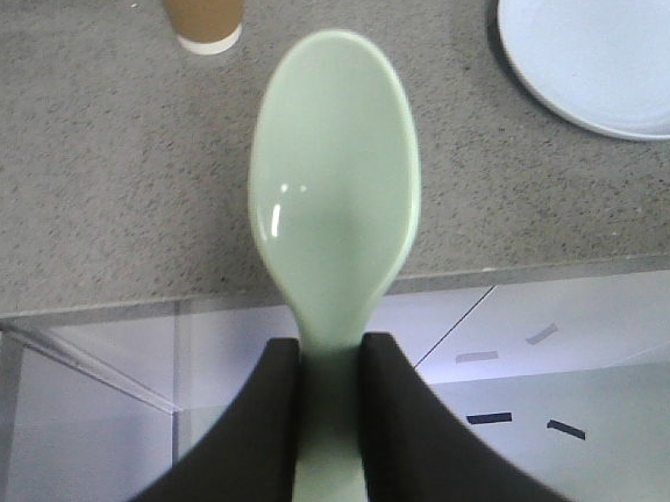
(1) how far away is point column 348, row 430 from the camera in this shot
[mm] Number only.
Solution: 112
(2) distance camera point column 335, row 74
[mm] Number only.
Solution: 128
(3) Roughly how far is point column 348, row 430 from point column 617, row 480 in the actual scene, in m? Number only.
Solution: 1.274
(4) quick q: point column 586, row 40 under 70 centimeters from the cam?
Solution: yep
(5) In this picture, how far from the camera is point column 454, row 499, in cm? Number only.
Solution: 6.6
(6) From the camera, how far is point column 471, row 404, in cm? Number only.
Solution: 121.1
